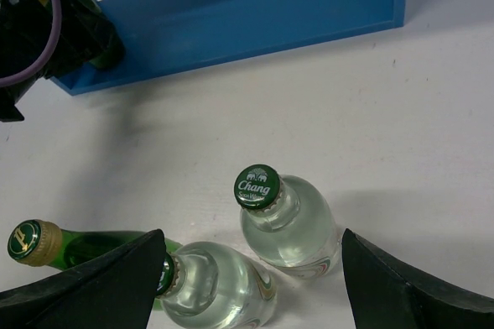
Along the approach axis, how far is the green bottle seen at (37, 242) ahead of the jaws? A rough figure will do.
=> 23 mm
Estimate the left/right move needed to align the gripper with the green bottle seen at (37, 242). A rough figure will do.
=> left by 130 mm
